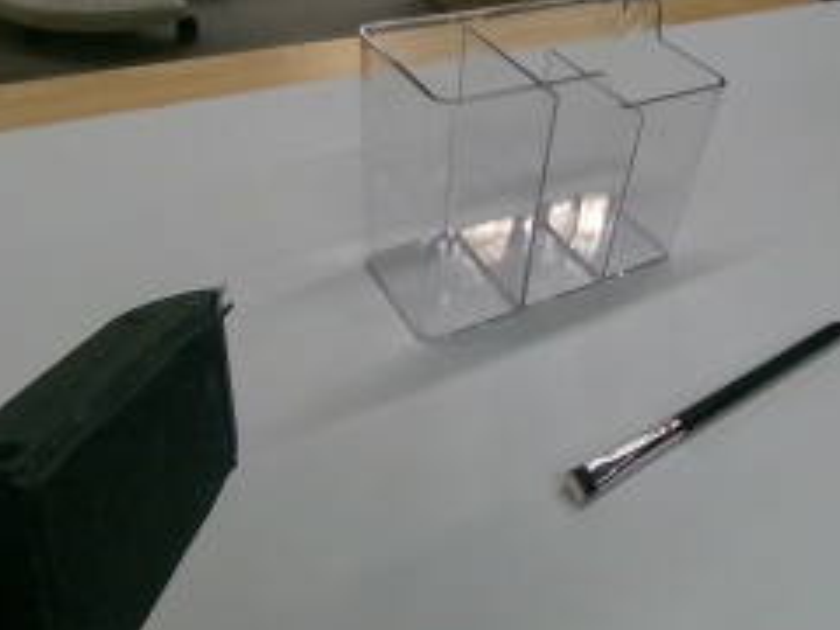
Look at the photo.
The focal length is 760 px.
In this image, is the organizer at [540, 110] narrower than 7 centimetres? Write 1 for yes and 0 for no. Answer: 0
